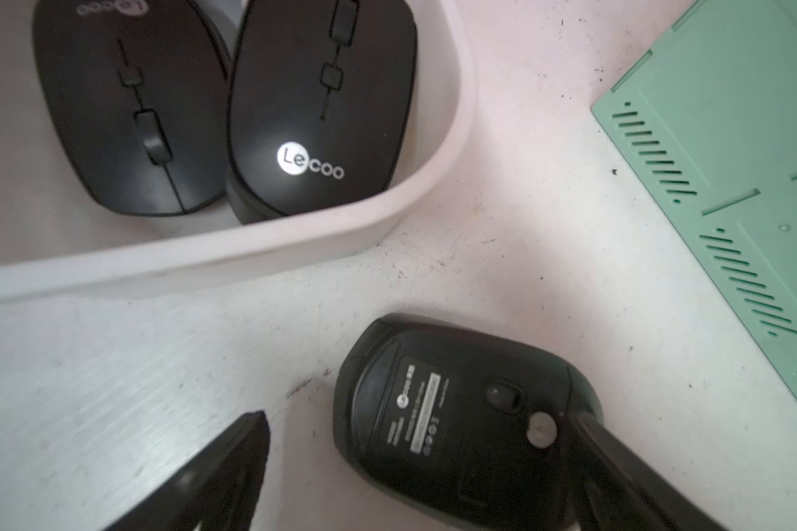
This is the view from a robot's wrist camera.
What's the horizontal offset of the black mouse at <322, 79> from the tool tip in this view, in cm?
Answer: Left: 3.3 cm
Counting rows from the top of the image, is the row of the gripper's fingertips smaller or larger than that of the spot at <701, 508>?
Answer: Smaller
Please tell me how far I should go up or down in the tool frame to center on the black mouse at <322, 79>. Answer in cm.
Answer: Up: 9.2 cm
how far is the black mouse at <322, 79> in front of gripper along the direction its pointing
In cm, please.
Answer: Approximately 4.9 cm
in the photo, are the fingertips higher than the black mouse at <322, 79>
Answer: No
